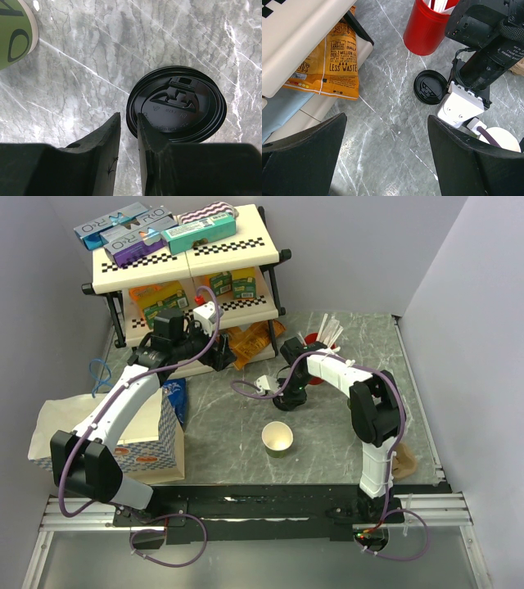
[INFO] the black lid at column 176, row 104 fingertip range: 5.1 cm
